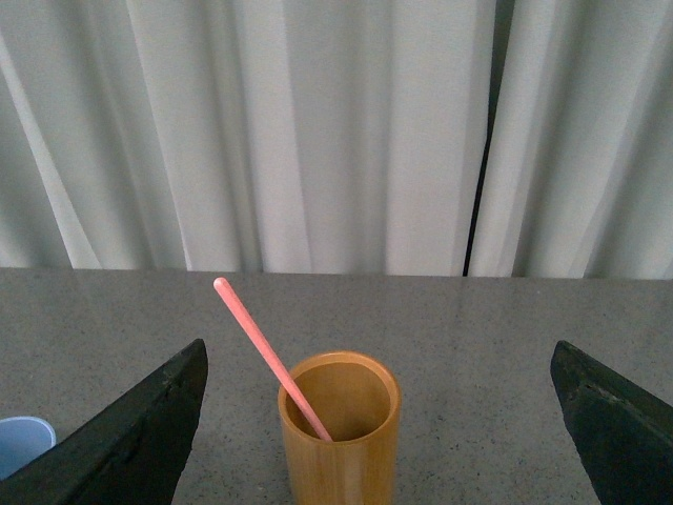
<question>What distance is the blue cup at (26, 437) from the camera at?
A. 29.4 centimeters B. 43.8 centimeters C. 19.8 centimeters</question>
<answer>A</answer>
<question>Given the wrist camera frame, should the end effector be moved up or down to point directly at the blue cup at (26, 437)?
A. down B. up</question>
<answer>A</answer>
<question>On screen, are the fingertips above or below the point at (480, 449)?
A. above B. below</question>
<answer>A</answer>
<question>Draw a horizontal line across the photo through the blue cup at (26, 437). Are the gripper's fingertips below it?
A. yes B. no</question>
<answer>B</answer>
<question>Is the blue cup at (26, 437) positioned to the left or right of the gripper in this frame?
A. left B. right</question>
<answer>A</answer>
